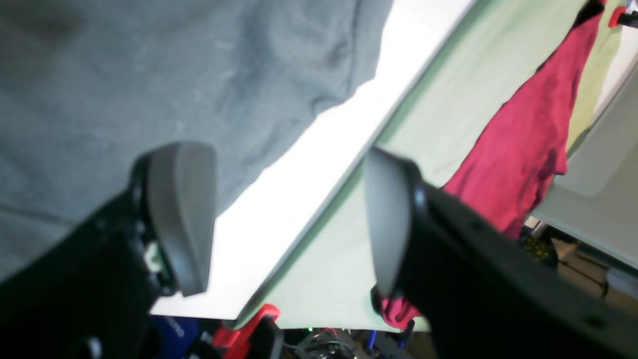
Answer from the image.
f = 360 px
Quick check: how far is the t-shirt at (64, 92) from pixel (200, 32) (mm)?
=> approx. 55 millimetres
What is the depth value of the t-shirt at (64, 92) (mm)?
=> approx. 121 millimetres
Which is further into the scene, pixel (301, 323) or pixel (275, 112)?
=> pixel (301, 323)
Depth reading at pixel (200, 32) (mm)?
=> approx. 144 millimetres
